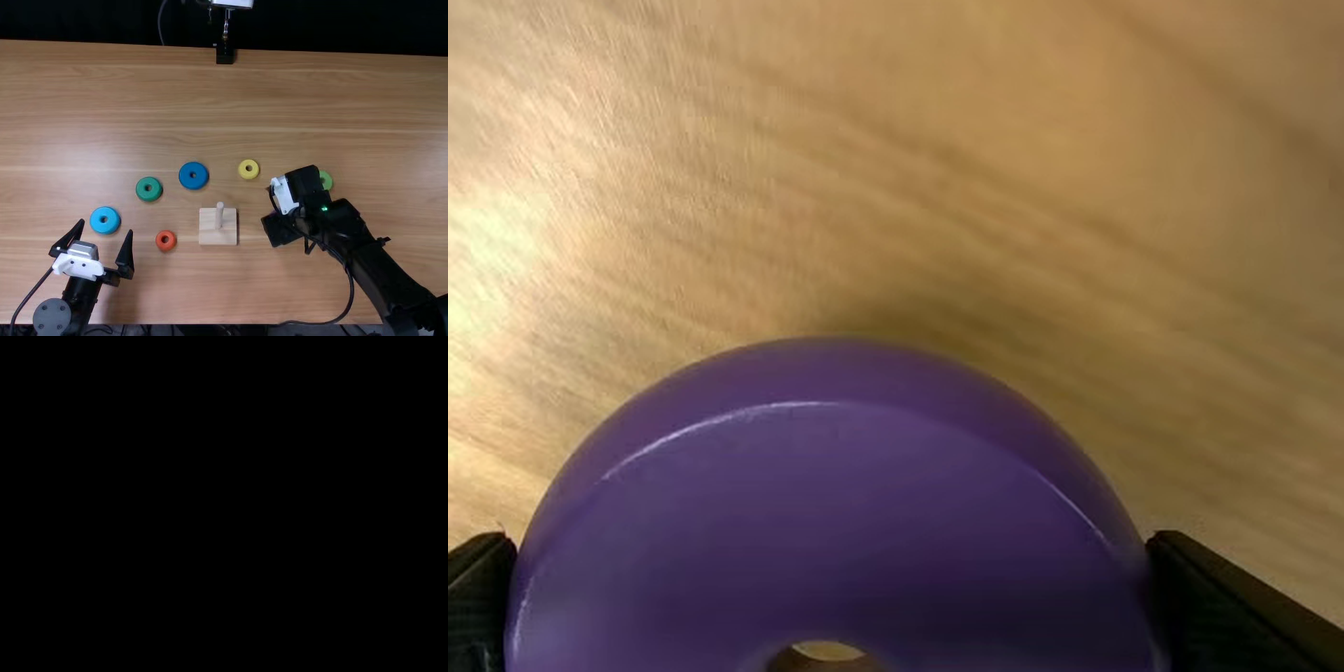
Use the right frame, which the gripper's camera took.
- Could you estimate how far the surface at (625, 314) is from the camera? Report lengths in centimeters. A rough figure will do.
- Its depth is about 12cm.
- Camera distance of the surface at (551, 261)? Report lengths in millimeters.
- Roughly 115mm from the viewpoint.
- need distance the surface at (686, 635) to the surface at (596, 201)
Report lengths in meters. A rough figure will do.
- ~0.07m
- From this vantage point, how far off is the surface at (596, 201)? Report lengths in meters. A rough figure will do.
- The depth is 0.11m.
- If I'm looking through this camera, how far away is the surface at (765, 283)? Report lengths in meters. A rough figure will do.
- 0.12m or so.
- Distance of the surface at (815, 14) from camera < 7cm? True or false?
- false
